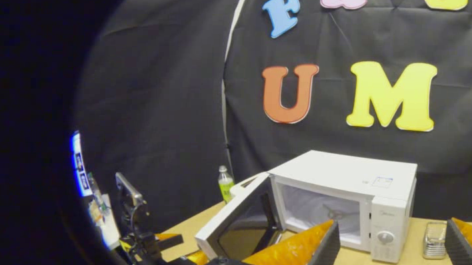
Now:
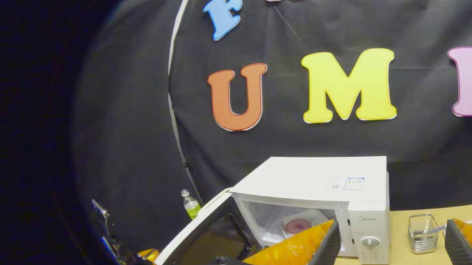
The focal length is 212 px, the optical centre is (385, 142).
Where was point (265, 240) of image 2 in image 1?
[288, 223]
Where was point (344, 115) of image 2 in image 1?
[384, 122]
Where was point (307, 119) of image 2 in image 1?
[349, 121]
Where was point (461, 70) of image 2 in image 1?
out of view
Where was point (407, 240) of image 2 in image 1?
[420, 244]
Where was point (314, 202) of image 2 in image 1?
[342, 192]
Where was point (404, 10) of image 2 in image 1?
[449, 29]
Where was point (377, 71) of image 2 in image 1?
[419, 85]
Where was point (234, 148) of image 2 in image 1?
[277, 138]
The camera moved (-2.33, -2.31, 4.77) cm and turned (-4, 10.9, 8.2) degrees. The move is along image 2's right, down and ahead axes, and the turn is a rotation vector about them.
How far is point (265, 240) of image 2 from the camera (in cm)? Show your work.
Match in image 1: (288, 223)
Lens distortion: too large to triangulate
Depth ~ 48.7 cm
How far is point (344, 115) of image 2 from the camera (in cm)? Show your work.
Match in image 1: (384, 122)
Lens distortion: small
With the camera's turn undone = (384, 122) rotated by (4, -10.9, -8.2) degrees = (339, 110)
Parallax in x = 339 - 344 = -5 px, too small to triangulate
Depth ~ 80.8 cm
